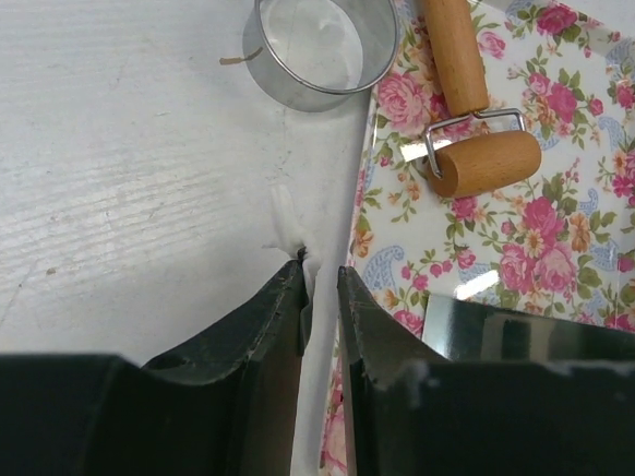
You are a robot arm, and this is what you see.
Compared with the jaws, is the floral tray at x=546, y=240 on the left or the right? Right.
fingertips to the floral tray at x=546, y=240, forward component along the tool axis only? About 9.3 cm.
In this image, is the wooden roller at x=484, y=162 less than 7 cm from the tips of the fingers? No.
